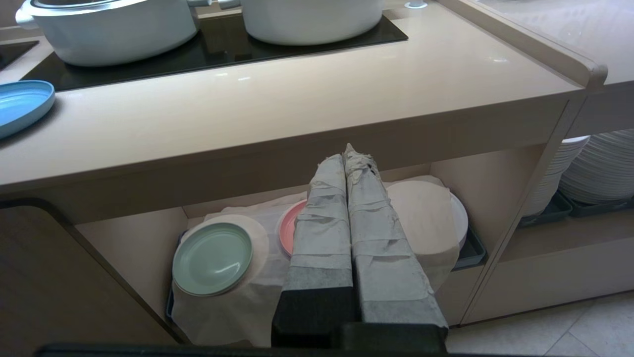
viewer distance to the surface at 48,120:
51 centimetres
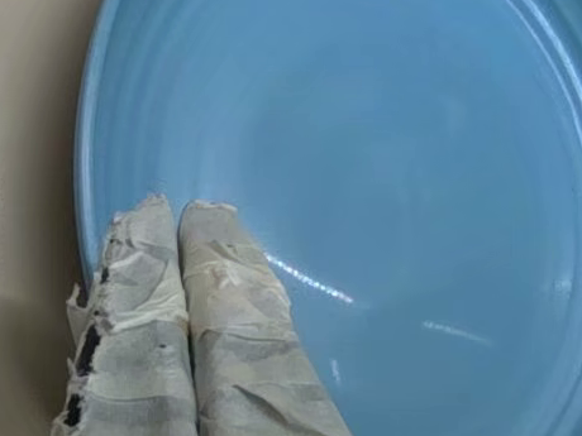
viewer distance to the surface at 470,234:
22 centimetres
